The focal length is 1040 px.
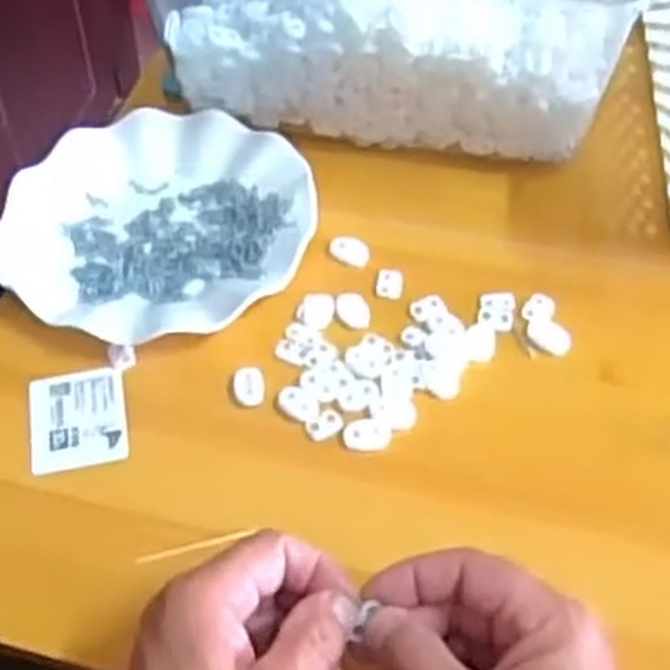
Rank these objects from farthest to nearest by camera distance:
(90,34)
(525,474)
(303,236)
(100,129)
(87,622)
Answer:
(90,34), (100,129), (303,236), (525,474), (87,622)

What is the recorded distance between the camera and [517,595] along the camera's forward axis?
40.3cm

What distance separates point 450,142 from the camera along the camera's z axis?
641 millimetres

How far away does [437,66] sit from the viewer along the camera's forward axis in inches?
23.26

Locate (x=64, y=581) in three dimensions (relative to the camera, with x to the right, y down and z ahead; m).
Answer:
(-0.124, 0.112, 0.482)

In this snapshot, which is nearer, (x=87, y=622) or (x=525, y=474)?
(x=87, y=622)

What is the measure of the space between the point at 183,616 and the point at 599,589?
0.20 m

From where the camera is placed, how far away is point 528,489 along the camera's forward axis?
0.52 meters

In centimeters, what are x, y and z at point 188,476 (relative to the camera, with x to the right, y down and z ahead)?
(-7.3, 6.9, 51.9)

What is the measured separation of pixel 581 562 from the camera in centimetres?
49.4

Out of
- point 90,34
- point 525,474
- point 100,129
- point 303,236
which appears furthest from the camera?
point 90,34

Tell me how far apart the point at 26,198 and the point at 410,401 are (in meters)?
0.27

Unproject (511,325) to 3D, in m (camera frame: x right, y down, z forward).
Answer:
(0.096, -0.006, 0.575)

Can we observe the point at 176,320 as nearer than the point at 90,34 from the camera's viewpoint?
Yes

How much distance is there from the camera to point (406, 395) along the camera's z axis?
0.55 m

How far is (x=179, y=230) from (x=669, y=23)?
15.36 inches

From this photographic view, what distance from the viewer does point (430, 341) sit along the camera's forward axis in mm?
570

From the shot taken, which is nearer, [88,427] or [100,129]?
[88,427]

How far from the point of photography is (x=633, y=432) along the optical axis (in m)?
0.54

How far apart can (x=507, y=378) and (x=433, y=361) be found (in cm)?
3.9

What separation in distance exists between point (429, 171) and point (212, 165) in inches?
5.43

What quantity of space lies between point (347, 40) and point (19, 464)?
29.8cm

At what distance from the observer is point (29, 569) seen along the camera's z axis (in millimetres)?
483
